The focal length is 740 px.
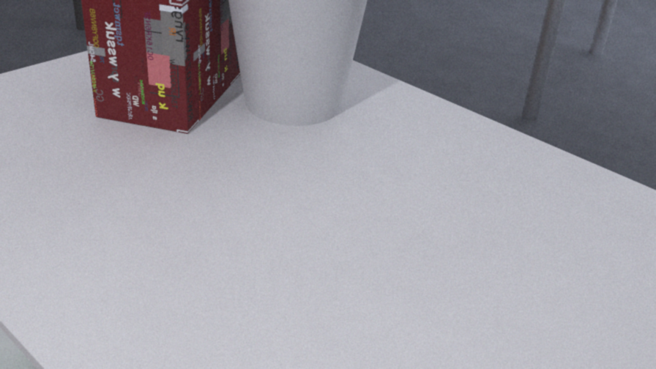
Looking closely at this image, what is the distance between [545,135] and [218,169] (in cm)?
92.5

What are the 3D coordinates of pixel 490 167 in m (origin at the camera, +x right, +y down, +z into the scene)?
(0.093, -0.010, 0.421)

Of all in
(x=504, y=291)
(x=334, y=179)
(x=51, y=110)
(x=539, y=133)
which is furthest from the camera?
(x=539, y=133)

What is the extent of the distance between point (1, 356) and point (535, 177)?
1.230ft

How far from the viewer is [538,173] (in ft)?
1.373

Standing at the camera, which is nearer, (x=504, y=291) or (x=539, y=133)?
(x=504, y=291)

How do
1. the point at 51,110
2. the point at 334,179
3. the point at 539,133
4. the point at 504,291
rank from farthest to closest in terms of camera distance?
the point at 539,133 > the point at 51,110 > the point at 334,179 > the point at 504,291

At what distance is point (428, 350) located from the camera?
0.971ft

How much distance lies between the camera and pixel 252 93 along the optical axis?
44.5 cm

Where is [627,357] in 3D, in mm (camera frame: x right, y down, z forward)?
(122, 70, 299)

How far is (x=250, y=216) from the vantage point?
0.366 meters

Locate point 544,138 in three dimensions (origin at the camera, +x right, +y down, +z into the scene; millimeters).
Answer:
(356, -76, 1213)

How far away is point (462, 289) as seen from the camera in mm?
329

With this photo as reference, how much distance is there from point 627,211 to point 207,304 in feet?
0.742

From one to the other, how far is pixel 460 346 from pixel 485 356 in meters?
0.011

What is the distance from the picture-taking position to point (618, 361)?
0.975ft

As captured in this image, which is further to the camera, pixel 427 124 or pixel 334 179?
pixel 427 124

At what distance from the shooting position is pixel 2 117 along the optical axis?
435mm

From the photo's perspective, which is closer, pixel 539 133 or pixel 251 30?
pixel 251 30

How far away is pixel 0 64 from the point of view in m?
1.321

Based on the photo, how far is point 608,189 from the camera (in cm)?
40.8

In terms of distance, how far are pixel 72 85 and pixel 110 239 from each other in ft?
0.565

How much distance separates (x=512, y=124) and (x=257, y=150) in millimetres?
903
